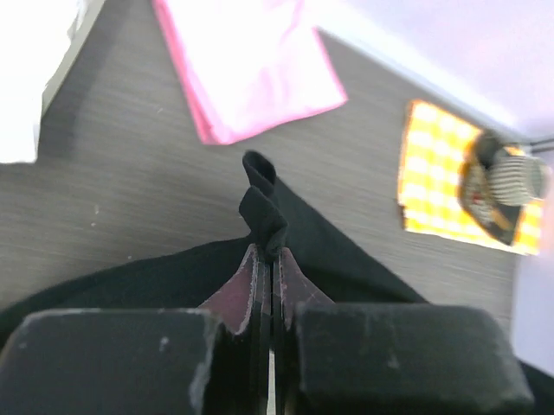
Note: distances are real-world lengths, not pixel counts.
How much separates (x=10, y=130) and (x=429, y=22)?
1.896 feet

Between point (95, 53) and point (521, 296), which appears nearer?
point (95, 53)

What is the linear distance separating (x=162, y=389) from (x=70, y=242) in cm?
41.3

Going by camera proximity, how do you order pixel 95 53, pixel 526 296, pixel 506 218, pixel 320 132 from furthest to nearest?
pixel 526 296
pixel 506 218
pixel 320 132
pixel 95 53

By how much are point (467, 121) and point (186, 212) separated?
608mm

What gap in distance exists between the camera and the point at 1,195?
0.35 metres

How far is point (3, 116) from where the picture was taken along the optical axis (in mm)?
308

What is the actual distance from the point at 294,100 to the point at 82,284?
354mm

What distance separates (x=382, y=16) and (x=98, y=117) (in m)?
0.45

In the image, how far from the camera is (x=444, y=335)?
33 millimetres

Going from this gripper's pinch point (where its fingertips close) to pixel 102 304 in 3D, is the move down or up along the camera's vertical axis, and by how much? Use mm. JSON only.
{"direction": "down", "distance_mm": 81}

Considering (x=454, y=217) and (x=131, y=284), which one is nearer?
(x=131, y=284)

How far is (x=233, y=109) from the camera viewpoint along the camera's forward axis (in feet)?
1.47

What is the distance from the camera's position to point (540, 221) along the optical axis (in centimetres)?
79.9

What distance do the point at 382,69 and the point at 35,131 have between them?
0.54m

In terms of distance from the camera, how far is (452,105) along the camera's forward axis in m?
0.69

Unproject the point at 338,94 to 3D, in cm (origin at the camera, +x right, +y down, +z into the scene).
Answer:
(8.9, -17.0, 50.3)

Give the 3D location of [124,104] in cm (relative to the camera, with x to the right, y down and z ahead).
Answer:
(-18.7, -12.8, 41.0)

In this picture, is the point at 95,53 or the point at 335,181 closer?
the point at 95,53

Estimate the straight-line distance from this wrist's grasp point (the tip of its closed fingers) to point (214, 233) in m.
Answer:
0.31

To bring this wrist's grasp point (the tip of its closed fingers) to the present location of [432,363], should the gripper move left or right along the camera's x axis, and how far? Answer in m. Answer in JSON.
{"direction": "right", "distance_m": 0.018}

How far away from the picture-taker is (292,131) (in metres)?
0.51

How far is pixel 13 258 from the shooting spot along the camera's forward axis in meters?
0.35

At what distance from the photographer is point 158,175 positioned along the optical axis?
0.42 meters

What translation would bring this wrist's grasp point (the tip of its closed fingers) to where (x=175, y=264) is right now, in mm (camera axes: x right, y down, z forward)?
(-121, 49, 261)

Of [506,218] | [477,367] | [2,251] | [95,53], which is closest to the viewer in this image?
[477,367]

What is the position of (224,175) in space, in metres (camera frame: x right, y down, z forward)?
(-0.072, -0.046, 0.463)
